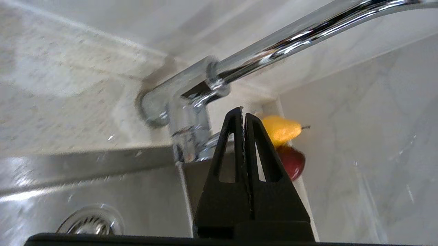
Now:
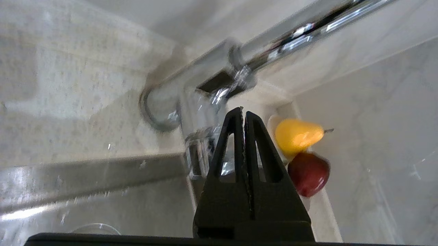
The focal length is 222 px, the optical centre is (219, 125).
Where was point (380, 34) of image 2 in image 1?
[348, 45]
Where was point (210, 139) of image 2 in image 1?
[193, 136]
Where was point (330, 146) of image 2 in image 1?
[306, 140]
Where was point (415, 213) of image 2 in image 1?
[375, 200]
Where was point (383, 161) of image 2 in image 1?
[352, 155]
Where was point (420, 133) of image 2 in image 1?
[383, 132]
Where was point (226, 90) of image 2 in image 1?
[206, 97]
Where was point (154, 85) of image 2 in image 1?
[148, 89]
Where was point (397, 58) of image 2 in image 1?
[368, 64]
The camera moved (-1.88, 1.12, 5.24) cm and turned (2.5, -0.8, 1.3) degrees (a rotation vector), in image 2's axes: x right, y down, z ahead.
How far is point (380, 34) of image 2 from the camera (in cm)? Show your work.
Match in image 1: (348, 45)
Lens distortion: small
Without the rotation = (348, 45) rotated by (-2.5, 0.8, -1.3) degrees = (348, 52)
Disparity in x = 348 - 380 = -32 px
Pixels from centre = 348 - 219 = 129 px
Depth = (focal length × move right - pixels from centre × move ahead) / disparity = (222 × (-1.88) - 129 × 5.24) / (-32) = (-417.36 - 675.96) / (-32) = -1093.32 / (-32) = 34.2 cm
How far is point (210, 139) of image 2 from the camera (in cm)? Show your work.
Match in image 1: (193, 136)
Lens distortion: small
Without the rotation = (193, 136) rotated by (-2.5, 0.8, -1.3) degrees = (196, 146)
Disparity in x = 196 - 210 = -14 px
Pixels from centre = 196 - 219 = -23 px
Depth = (focal length × move right - pixels from centre × move ahead) / disparity = (222 × (-1.88) - (-23) × 5.24) / (-14) = (-417.36 - (-120.52)) / (-14) = -296.84 / (-14) = 21.2 cm
